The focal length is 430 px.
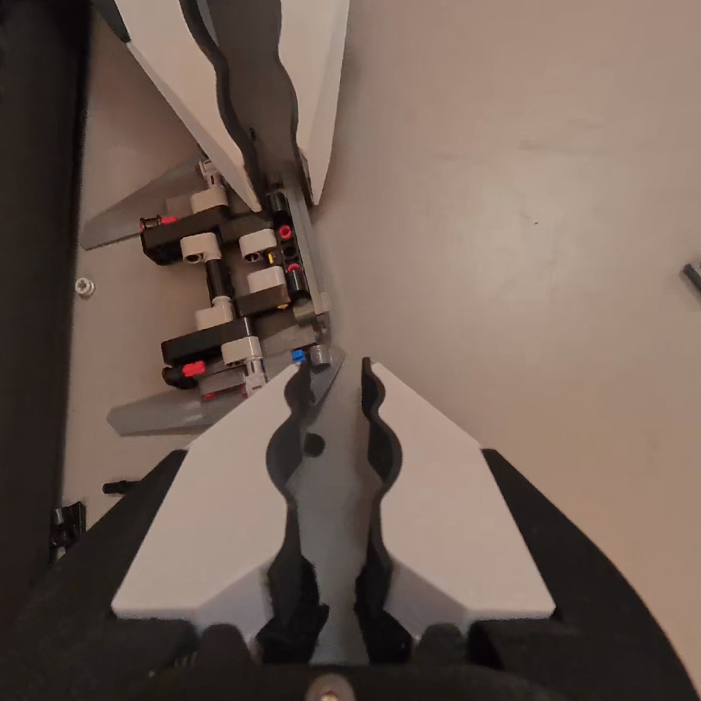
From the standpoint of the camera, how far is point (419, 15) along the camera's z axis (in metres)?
0.203

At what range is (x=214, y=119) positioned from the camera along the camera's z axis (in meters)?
0.153

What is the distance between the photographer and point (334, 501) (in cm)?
15.8

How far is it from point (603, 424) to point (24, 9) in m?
0.305

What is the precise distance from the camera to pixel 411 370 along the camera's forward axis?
0.545 ft

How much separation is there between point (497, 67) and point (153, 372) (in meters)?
0.189

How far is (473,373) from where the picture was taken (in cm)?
16.2

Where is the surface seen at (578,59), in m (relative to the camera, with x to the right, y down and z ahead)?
(0.088, -0.110, 0.186)

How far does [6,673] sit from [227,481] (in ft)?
0.136

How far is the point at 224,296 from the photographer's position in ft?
0.549

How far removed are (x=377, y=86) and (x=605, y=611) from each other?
0.205 m

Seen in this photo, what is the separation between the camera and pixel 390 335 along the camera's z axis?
0.171 m

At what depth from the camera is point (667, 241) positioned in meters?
0.163

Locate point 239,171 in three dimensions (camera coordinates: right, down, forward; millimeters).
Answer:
(-41, -63, 164)

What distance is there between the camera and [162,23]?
0.138 meters

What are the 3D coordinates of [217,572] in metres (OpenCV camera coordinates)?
(-0.021, 0.036, 0.063)

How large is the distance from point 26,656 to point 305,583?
0.115 metres

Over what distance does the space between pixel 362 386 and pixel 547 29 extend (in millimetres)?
167
